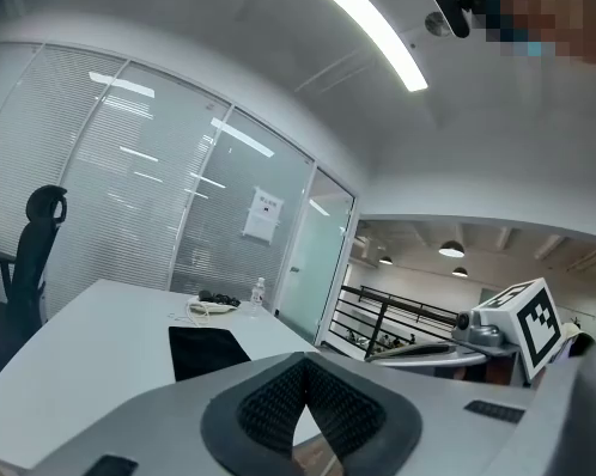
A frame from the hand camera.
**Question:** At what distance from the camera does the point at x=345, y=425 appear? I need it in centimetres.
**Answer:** 5.1

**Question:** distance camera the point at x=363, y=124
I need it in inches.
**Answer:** 104.2

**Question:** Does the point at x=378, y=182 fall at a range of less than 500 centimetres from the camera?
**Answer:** Yes.

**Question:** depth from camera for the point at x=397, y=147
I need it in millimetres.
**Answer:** 2600

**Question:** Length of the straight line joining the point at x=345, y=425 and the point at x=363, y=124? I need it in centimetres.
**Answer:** 338.9

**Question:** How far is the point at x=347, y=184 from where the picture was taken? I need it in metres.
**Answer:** 2.547

